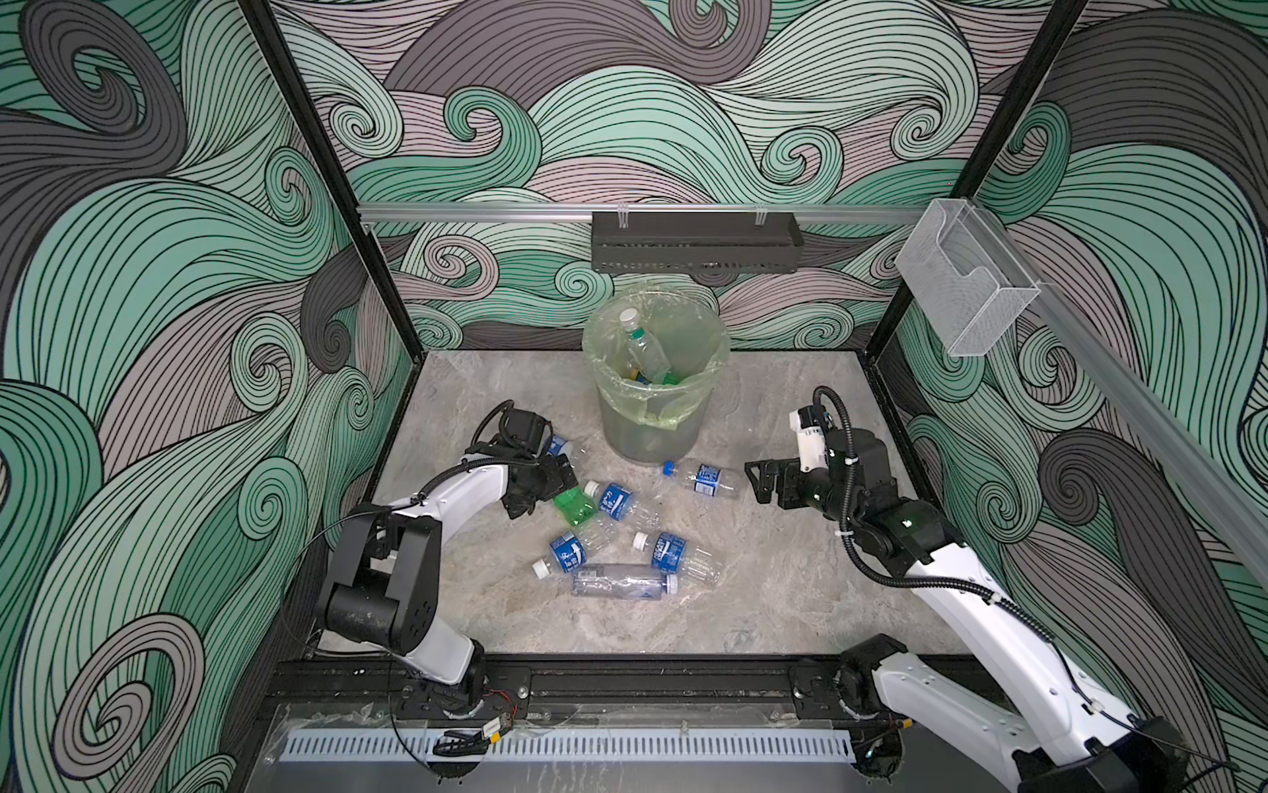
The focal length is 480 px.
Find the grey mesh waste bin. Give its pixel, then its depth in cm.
(634, 437), 96.5 cm
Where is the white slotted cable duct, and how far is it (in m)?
(565, 744), 0.711 m
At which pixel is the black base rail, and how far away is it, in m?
(539, 689), 0.761 m
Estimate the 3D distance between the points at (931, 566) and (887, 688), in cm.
23.8
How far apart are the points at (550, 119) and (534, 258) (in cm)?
29.8
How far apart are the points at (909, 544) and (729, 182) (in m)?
0.720
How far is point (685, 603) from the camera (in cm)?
84.4
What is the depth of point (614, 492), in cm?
91.2
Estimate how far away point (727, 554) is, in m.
0.896
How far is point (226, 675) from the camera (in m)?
0.680
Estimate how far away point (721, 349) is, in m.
0.852
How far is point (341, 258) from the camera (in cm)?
95.9
